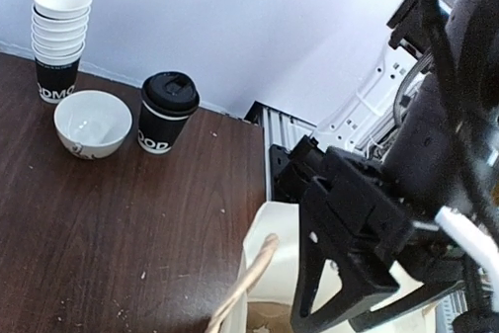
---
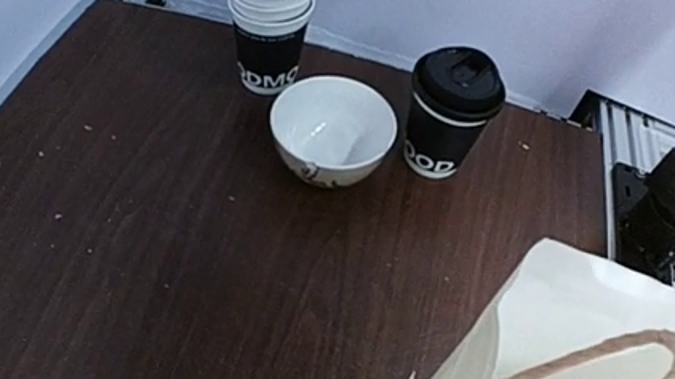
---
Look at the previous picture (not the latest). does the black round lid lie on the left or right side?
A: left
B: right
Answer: A
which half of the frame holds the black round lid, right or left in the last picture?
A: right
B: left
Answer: A
